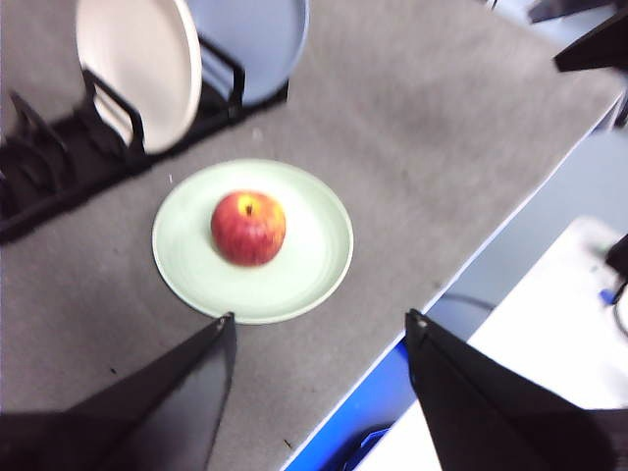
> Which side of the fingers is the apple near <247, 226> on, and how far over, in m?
left: 0.068 m
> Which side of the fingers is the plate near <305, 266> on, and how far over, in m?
left: 0.017 m
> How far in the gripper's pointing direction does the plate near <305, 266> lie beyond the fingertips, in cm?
31.3 cm
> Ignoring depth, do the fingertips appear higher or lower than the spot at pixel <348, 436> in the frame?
higher
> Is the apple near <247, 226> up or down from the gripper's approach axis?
down
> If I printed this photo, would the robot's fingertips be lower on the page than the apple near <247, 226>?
yes
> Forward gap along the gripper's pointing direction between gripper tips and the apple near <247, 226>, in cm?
27.9 cm
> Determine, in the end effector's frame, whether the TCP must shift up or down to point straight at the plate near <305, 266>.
down
